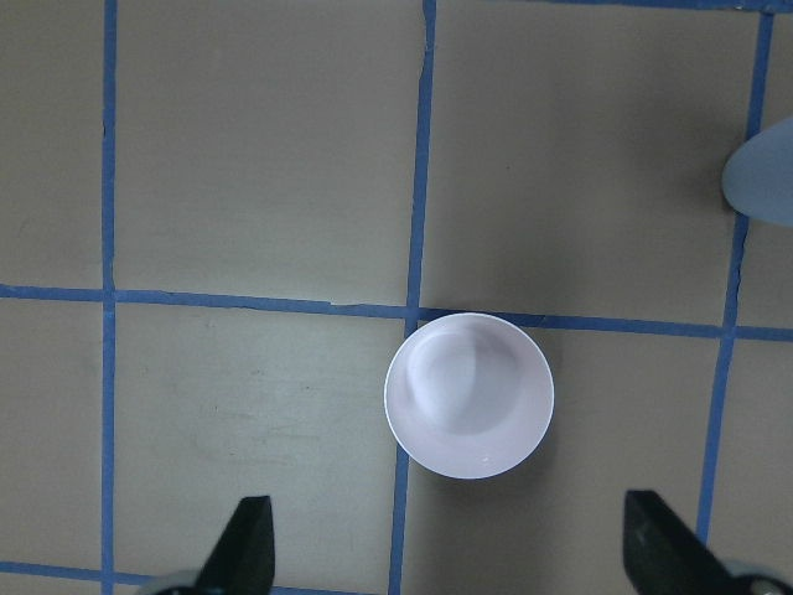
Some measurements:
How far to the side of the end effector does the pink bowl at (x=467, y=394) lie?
right: 3.8 centimetres

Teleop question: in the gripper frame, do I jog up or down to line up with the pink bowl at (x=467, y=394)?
down

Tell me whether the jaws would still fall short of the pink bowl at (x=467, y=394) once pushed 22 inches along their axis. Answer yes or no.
no

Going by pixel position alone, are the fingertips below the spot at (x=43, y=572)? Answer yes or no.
no

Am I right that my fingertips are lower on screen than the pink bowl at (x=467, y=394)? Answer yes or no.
yes

